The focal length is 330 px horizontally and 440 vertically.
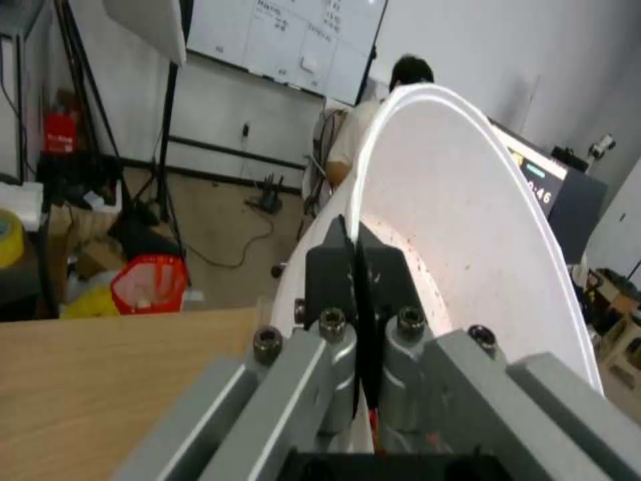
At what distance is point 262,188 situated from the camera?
126.09 inches

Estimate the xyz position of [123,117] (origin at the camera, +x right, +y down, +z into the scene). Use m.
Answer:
(-1.486, -0.707, 2.428)

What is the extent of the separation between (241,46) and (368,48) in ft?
3.727

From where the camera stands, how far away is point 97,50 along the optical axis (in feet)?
7.157

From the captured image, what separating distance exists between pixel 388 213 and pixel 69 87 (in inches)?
109.15

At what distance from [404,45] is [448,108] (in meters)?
3.186

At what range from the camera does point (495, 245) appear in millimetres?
253

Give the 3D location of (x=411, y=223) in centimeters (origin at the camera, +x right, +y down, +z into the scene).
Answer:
(7.4, -1.1, 26.1)

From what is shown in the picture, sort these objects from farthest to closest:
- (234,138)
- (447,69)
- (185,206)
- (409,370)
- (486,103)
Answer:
(486,103)
(447,69)
(234,138)
(185,206)
(409,370)

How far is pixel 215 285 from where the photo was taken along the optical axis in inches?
79.77

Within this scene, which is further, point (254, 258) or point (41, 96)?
point (254, 258)

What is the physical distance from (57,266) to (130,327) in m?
1.081

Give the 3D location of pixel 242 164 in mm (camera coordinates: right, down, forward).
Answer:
(-714, -539, 2970)

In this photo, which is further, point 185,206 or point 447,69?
point 447,69

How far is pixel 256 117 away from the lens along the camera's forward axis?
283.2 cm

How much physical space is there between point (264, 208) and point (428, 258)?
2752 mm

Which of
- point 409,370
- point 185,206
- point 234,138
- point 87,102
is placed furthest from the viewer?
point 234,138

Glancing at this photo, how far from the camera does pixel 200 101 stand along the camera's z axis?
2.561m

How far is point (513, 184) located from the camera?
238mm

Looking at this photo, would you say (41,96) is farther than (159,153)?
No

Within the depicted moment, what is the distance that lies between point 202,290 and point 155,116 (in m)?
1.251

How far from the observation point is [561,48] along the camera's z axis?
407.5 centimetres

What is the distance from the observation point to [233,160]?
9.538 ft
